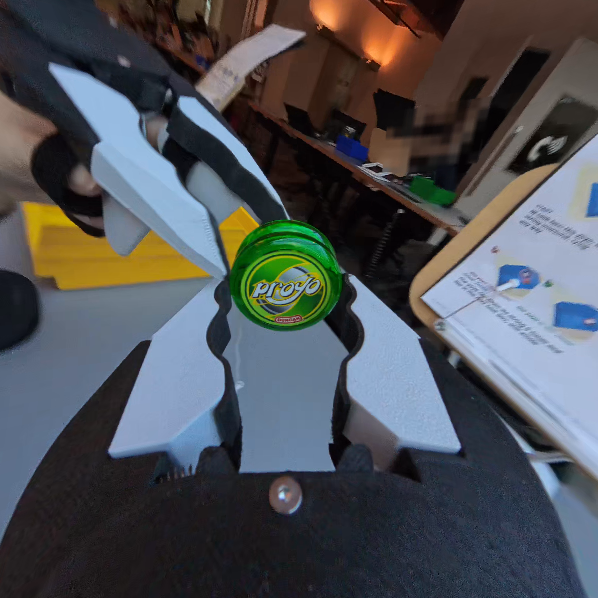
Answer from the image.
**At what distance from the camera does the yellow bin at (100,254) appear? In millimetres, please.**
344

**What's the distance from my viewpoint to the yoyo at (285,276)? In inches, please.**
5

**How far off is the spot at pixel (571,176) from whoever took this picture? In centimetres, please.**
31

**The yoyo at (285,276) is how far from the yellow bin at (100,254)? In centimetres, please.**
33

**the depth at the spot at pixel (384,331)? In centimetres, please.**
10

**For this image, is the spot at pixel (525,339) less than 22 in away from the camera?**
yes

